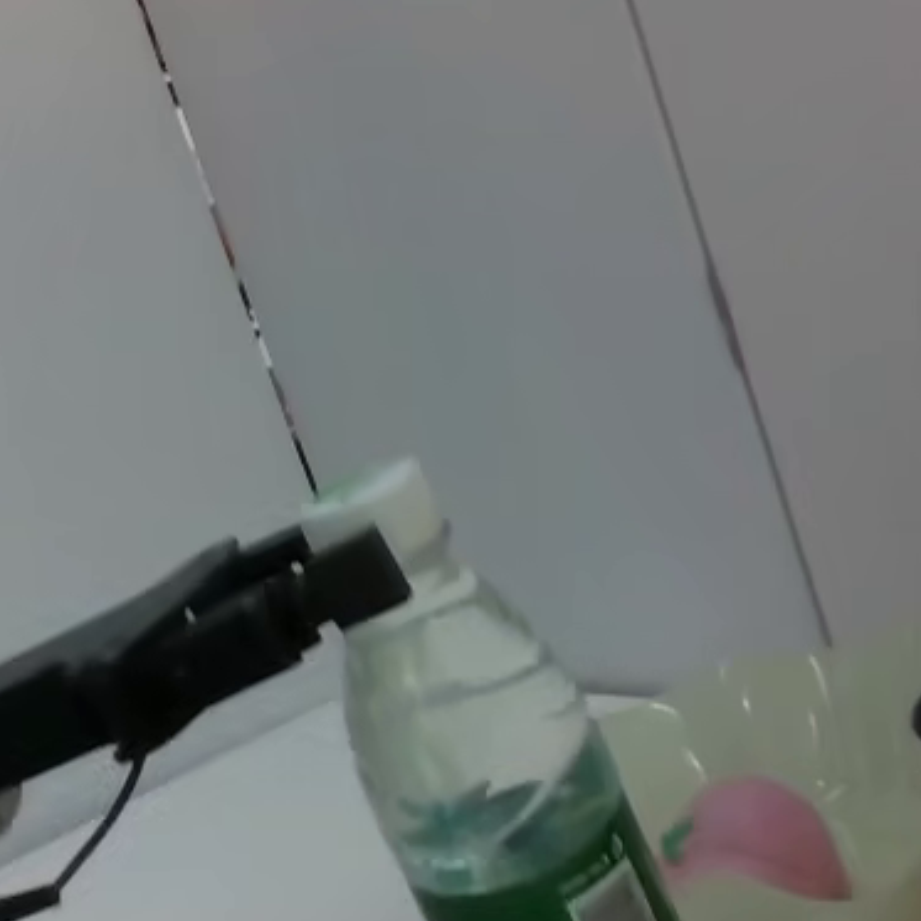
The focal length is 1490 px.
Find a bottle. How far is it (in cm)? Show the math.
Pixel: (487, 776)
Edge pixels: (399, 860), (611, 760)
Apparent span = sqrt((611 - 399)**2 + (860 - 760)**2) = 234 px
Physical span ~ 6.0 cm
Depth = focal length * physical span / apparent span = 1490 * 6.0 / 234 = 38.2 cm
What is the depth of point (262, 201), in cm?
93.8
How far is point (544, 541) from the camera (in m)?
0.825
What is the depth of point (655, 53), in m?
0.635
